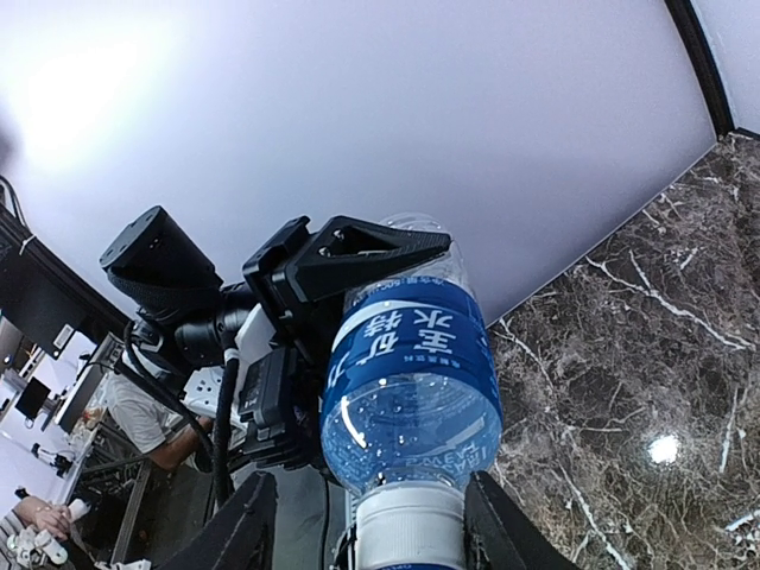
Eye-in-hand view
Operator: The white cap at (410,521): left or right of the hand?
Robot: Right.
